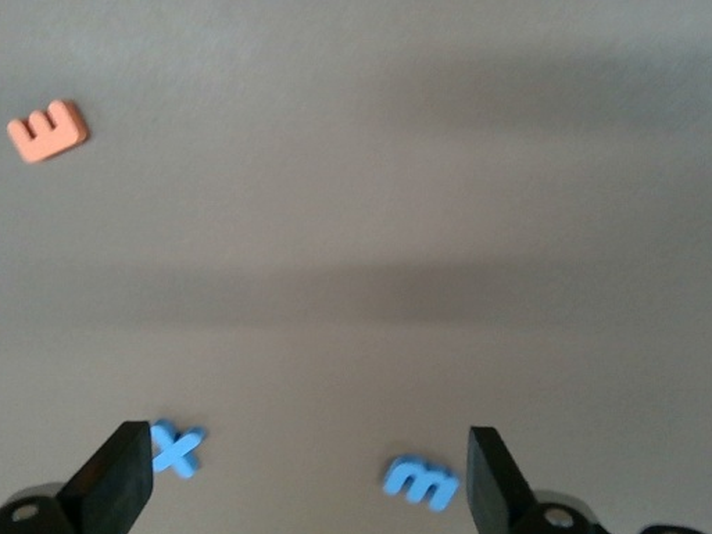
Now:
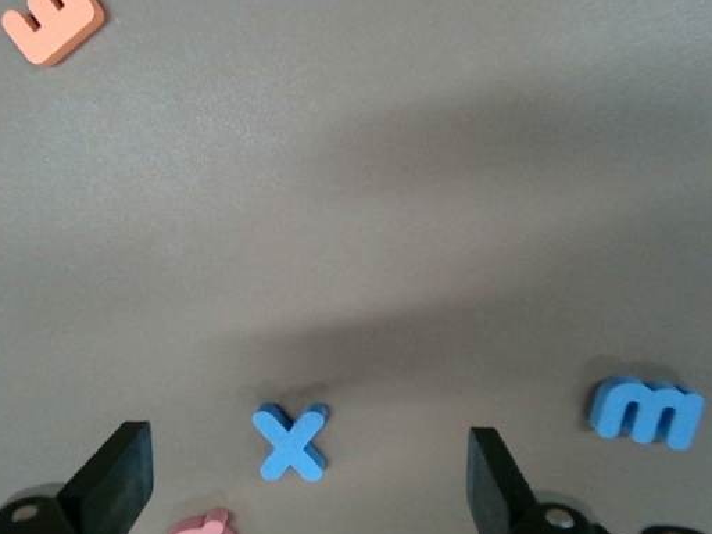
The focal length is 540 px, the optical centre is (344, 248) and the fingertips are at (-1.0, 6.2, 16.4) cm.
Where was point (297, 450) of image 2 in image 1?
[178, 455]
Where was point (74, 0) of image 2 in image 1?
[64, 125]
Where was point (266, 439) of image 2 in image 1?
[158, 445]
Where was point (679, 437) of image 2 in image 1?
[437, 503]
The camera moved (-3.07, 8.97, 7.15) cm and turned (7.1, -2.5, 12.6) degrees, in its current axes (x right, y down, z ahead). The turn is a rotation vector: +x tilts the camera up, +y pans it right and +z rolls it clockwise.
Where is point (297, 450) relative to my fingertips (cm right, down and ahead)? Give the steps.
In image 1: (178, 455)
Lens distortion: small
Without the rotation = (178, 455) rotated by (-7.1, 2.5, -12.6) degrees = (253, 564)
Disparity in y = 564 - 450 = 114 px
Pixels from centre = 564 - 248 = 316 px
Depth = (focal length × move down - pixels from centre × move ahead) / disparity = (540 × 8.97 - 316 × 7.15) / 114 = (4843.8 - 2259.4) / 114 = 2584.4 / 114 = 22.7 cm
Right of the camera = (x - centre x) × depth / focal length = (297 - 344) × 22.7 / 540 = -2.0 cm
Down from the camera = (y - centre y) × depth / focal length = (450 - 248) × 22.7 / 540 = 8.5 cm
Offset = (right, down, depth) - fingertips = (-2.0, 8.5, 22.7) - (-1.0, 6.2, 16.4) = (-1.0, 2.3, 6.3) cm
If I closed now, would that point be between the fingertips? no
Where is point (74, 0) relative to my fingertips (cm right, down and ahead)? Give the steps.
In image 1: (64, 125)
Lens distortion: small
Without the rotation = (64, 125) rotated by (-7.1, 2.5, -12.6) degrees = (84, 254)
Disparity in y = 254 - 0 = 254 px
Pixels from centre = 254 - 248 = 6 px
Depth = (focal length × move down - pixels from centre × move ahead) / disparity = (540 × 8.97 - 6 × 7.15) / 254 = (4843.8 - 42.9) / 254 = 4800.9 / 254 = 18.9 cm
Right of the camera ≈ -9.6 cm
Down from the camera ≈ -8.8 cm
Offset = (right, down, depth) - fingertips = (-9.6, -8.8, 18.9) - (-1.0, 6.2, 16.4) = (-8.6, -15.0, 2.5) cm
If I closed now, would that point be between the fingertips? no
